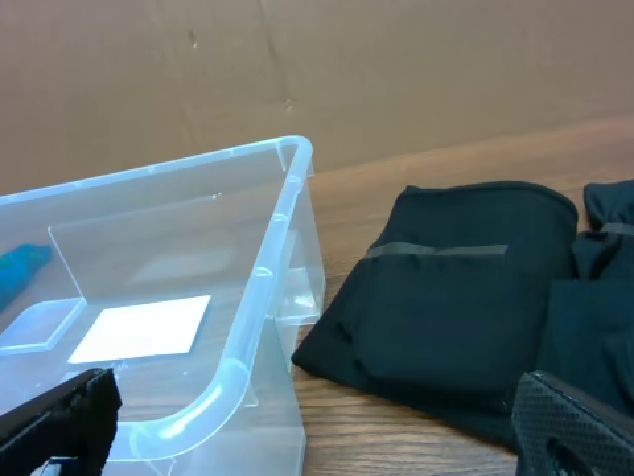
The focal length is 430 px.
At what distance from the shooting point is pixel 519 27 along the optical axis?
1.709 feet

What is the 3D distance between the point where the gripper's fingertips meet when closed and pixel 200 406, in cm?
6.6

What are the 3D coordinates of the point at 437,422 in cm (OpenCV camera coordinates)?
(7.5, 11.4, 26.5)

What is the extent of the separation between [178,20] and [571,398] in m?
0.605

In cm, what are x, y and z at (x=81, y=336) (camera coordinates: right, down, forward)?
(-23.7, 9.9, 42.8)

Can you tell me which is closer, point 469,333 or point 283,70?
point 469,333

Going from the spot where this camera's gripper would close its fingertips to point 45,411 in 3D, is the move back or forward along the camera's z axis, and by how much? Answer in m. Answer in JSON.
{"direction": "back", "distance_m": 0.023}

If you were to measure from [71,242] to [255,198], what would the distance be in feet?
0.669

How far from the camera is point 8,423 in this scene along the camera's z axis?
66mm

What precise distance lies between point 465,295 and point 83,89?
0.586 m

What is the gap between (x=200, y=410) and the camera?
14.2cm

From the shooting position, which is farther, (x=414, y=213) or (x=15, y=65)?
(x=15, y=65)

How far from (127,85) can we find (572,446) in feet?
2.145

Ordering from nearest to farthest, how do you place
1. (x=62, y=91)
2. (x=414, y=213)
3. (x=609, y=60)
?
(x=414, y=213) → (x=609, y=60) → (x=62, y=91)

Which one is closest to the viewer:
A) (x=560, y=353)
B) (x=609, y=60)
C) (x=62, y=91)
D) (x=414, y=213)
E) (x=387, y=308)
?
(x=560, y=353)

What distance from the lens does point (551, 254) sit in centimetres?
30.6

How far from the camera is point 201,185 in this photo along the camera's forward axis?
0.390 metres

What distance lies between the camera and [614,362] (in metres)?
0.227

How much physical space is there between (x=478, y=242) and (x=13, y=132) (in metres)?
0.682

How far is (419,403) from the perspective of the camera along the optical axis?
269 mm

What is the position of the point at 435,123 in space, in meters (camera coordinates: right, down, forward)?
(0.163, -0.157, 0.589)

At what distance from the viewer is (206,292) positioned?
43.9 centimetres

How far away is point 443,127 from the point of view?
59.1 centimetres

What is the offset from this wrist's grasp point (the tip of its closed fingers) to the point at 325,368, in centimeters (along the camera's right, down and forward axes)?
(0.7, 5.9, 21.4)

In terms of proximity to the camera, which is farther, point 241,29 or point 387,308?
point 241,29

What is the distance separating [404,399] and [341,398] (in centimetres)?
4.7

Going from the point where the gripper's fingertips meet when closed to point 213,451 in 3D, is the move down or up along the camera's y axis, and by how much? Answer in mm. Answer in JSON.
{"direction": "down", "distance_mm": 51}
